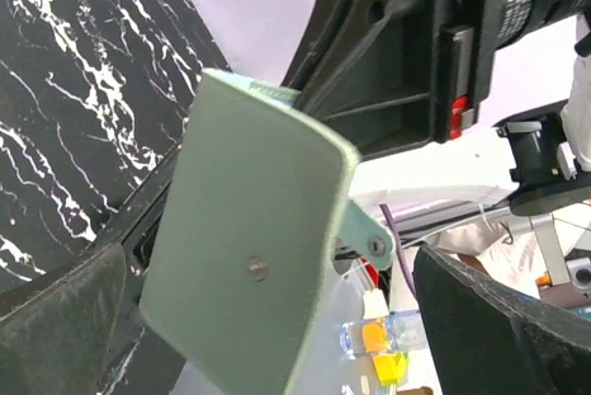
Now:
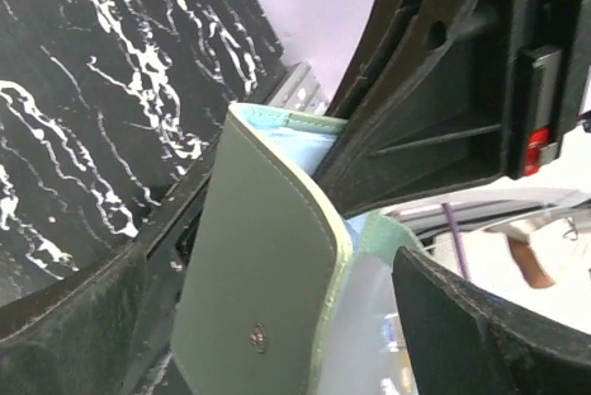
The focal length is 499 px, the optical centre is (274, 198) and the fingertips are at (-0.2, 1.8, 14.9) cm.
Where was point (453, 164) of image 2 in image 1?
[390, 133]
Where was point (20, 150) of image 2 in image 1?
out of view
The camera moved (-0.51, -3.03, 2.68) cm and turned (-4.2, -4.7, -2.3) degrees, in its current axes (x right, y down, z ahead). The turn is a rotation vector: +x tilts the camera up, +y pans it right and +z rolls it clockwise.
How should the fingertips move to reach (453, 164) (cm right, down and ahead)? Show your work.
Match in image 1: (390, 133)
Lens distortion: small
Without the rotation = (390, 133) rotated by (4.2, 4.7, 2.3) degrees = (439, 99)
Disparity in y = 99 - 164 = -65 px
Pixels from centre = 99 - 198 = -99 px
Depth = (focal length × move down - pixels from centre × move ahead) / disparity = (499 × (-3.03) - (-99) × 2.68) / (-65) = (-1511.97 - (-265.32)) / (-65) = -1246.65 / (-65) = 19.2 cm
Right of the camera = (x - centre x) × depth / focal length = (453 - 274) × 19.2 / 499 = 6.9 cm
Down from the camera = (y - centre y) × depth / focal length = (164 - 198) × 19.2 / 499 = -1.3 cm
Offset = (right, down, depth) - fingertips = (6.9, -1.3, 19.2) - (-0.2, 1.8, 14.9) = (7.1, -3.1, 4.3) cm
Between the fingers? no
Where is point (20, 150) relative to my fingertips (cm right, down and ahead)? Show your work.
Match in image 1: out of view, so can't triangulate
Depth ≈ 32.4 cm
Right of the camera ≈ -16.7 cm
Down from the camera ≈ -3.1 cm
Offset = (right, down, depth) - fingertips = (-16.7, -3.1, 32.4) - (-0.2, 1.8, 14.9) = (-16.5, -4.9, 17.5) cm
Between the fingers? no
